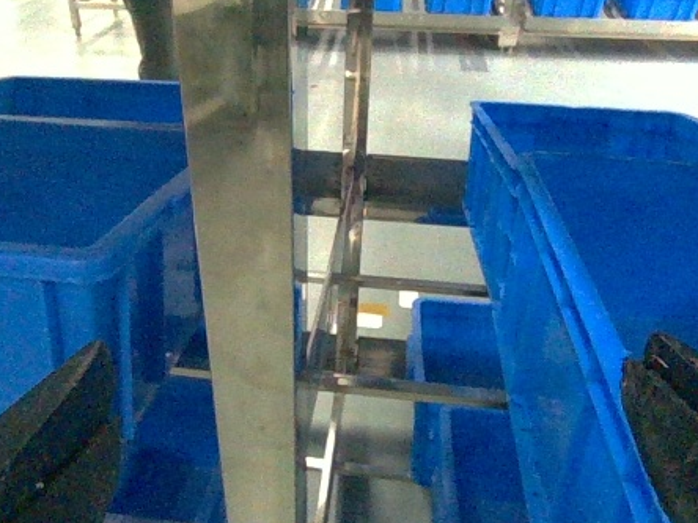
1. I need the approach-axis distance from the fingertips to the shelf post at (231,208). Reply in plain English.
The fingertips would come level with the shelf post at (231,208) after a forward move of 4.8 inches.
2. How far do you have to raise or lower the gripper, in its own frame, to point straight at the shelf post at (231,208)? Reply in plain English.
The gripper's vertical error to the shelf post at (231,208), expressed in its own frame, is 1.8 inches down.
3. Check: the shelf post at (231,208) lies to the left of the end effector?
yes
